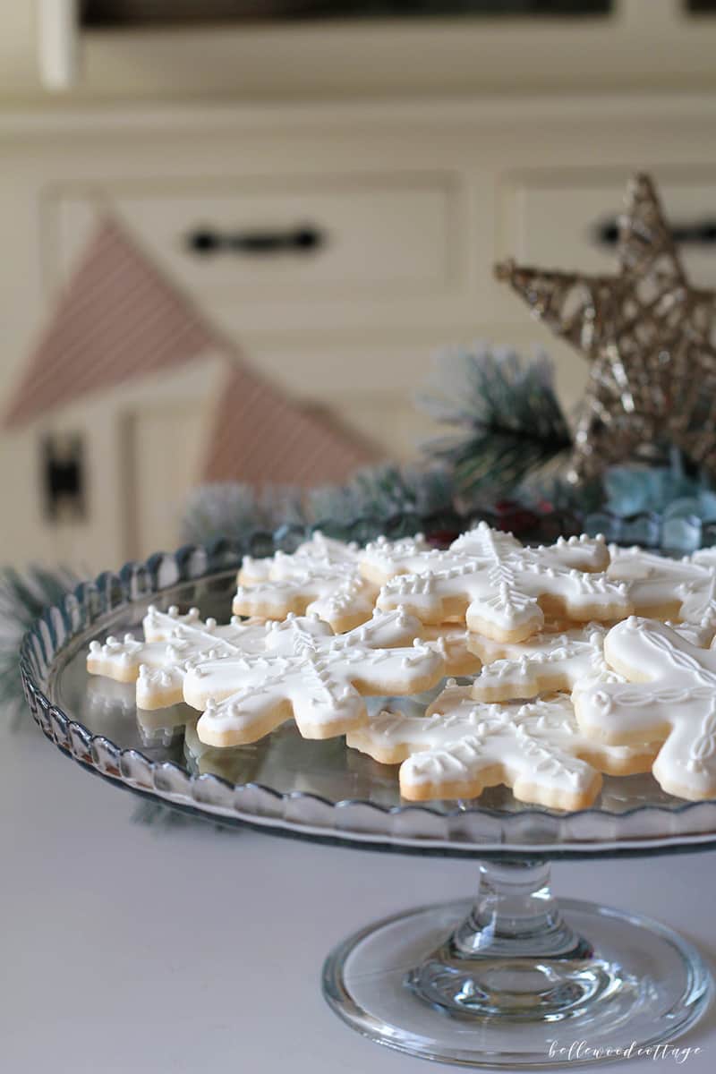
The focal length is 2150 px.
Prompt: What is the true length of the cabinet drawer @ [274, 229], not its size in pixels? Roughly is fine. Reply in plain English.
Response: About 0.3 m.

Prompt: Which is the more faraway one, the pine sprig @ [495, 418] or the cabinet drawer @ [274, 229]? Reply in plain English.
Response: It would be the cabinet drawer.

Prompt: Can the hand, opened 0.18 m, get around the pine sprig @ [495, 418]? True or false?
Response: true

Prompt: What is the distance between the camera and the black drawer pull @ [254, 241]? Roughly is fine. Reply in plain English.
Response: Approximately 1.9 m.

